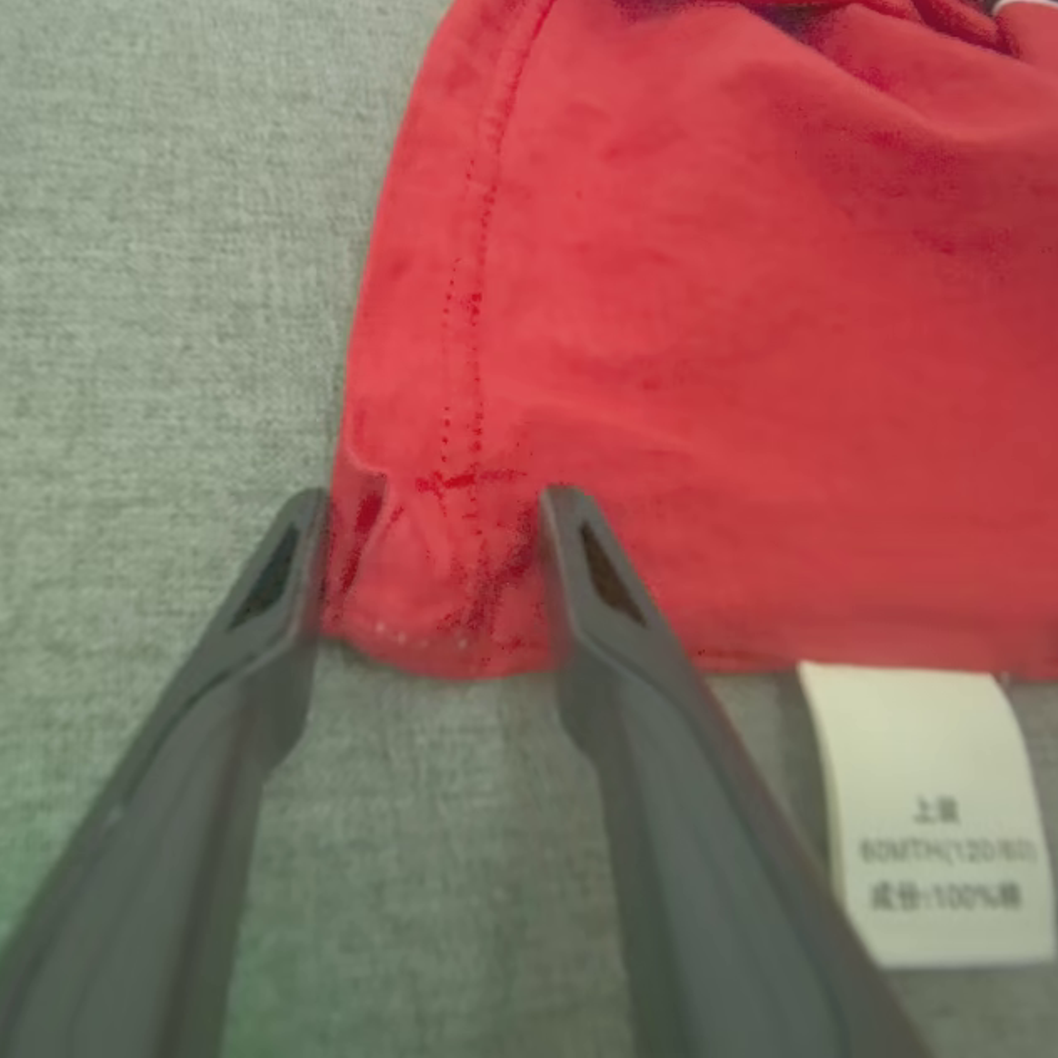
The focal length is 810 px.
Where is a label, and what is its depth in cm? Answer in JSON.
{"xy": [939, 876], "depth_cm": 9.2}
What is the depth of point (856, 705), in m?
0.105
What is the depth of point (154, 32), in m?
0.148
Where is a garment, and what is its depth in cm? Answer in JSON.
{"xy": [933, 256], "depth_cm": 14.6}
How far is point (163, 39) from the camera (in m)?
0.147
